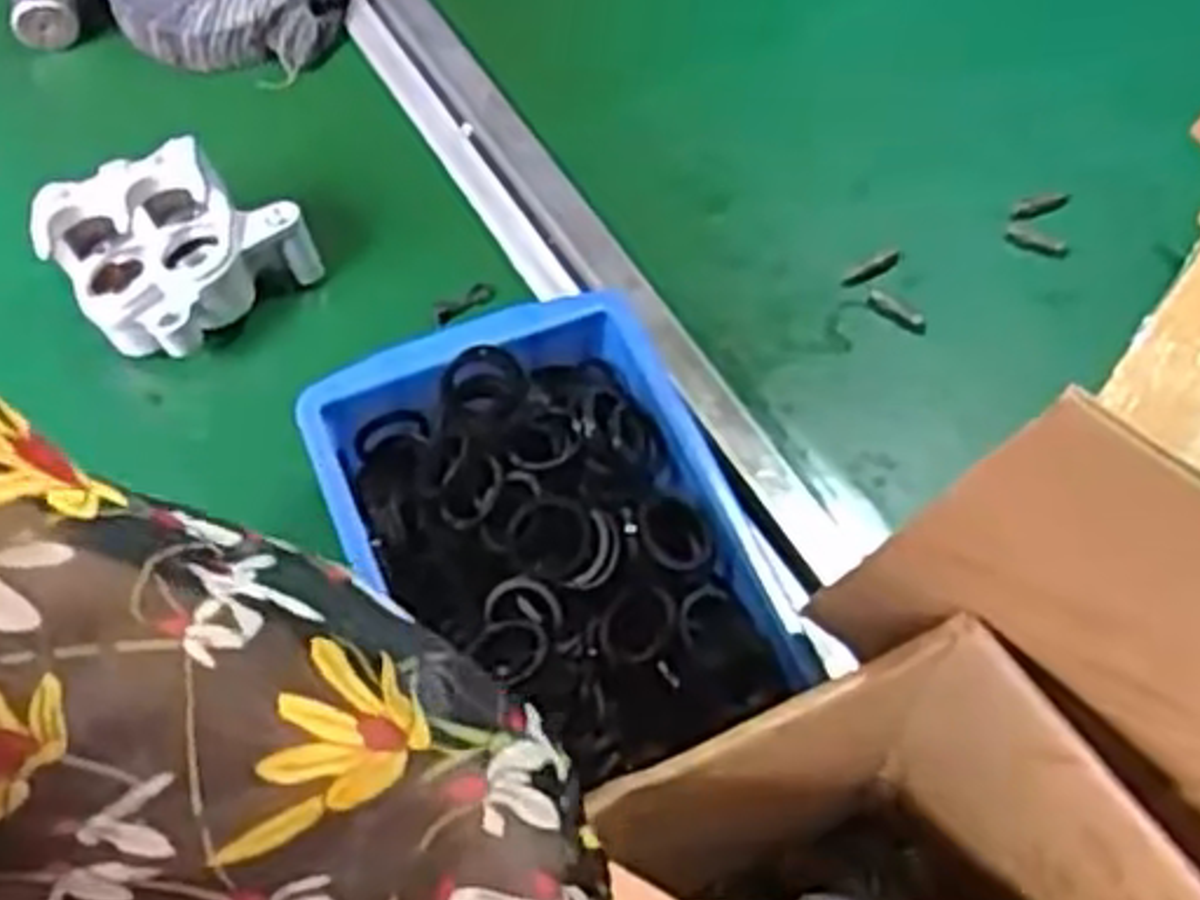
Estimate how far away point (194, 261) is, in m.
0.548
